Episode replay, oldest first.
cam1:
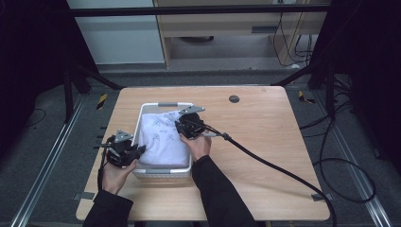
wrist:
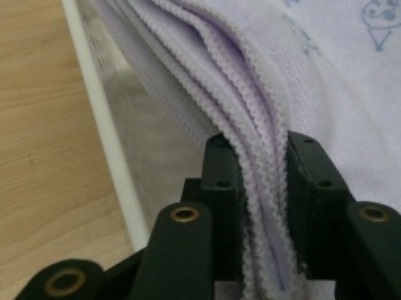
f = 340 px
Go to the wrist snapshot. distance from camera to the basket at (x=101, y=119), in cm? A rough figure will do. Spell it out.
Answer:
eleven centimetres
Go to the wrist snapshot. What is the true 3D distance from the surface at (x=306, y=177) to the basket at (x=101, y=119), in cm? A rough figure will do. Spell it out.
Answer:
seven centimetres
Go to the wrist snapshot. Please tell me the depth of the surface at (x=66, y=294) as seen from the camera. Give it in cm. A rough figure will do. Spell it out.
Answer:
six centimetres
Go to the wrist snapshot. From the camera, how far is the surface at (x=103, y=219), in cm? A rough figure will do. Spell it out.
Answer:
nineteen centimetres
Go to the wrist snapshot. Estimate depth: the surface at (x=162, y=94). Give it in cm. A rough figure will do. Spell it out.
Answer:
twelve centimetres
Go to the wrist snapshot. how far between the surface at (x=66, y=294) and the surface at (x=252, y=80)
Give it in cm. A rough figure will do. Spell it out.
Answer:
seven centimetres
